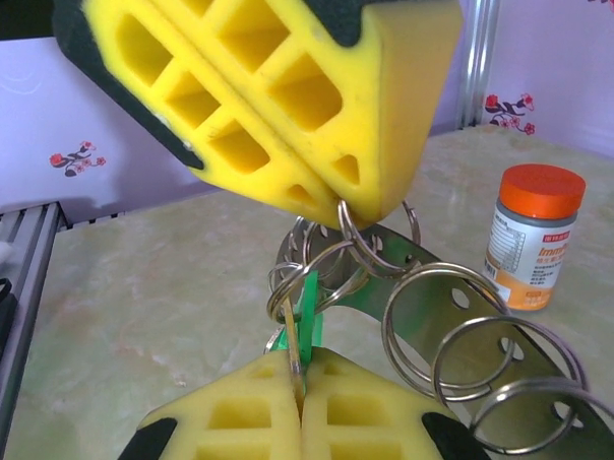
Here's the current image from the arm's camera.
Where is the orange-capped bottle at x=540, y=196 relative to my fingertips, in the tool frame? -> 6.5 inches right / 1.0 inches down / 6.9 inches forward
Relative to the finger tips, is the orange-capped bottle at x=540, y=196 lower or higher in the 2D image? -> Higher
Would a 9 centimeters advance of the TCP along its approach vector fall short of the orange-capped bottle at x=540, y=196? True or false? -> True
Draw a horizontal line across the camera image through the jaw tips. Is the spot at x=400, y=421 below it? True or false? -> True
